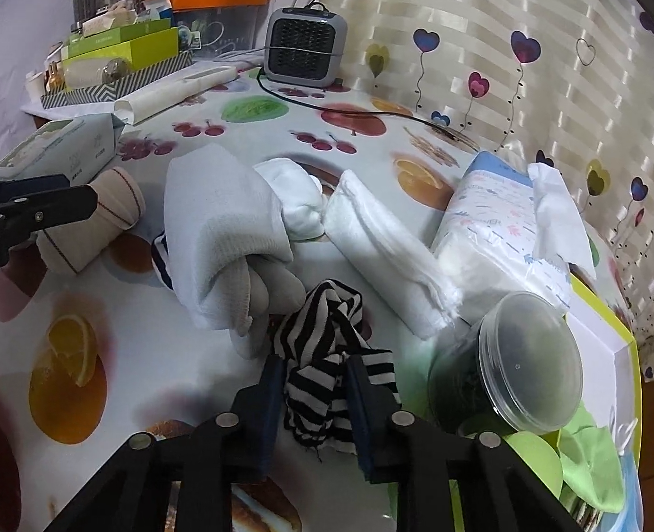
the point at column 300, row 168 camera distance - 16 centimetres
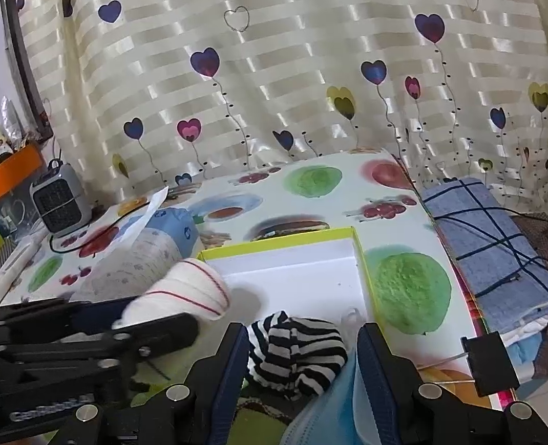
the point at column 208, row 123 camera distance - 63 centimetres
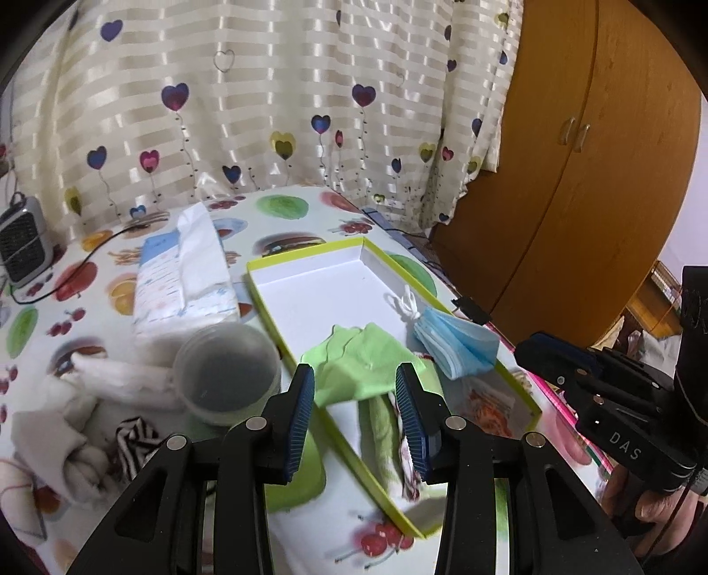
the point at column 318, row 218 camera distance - 42 centimetres
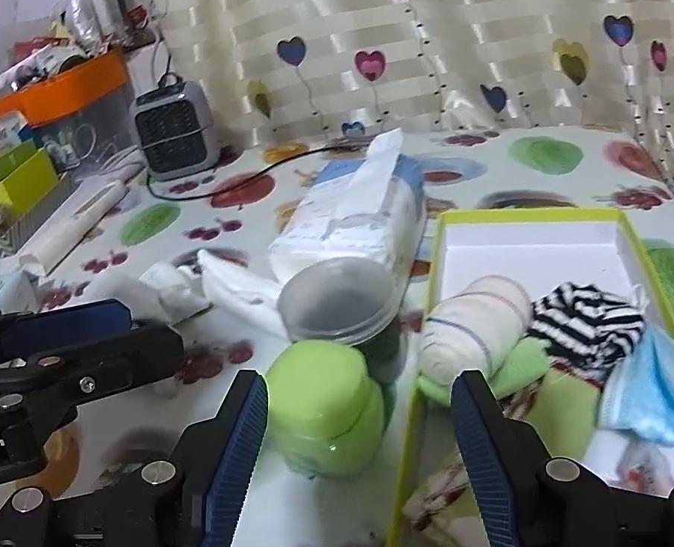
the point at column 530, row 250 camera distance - 34 centimetres
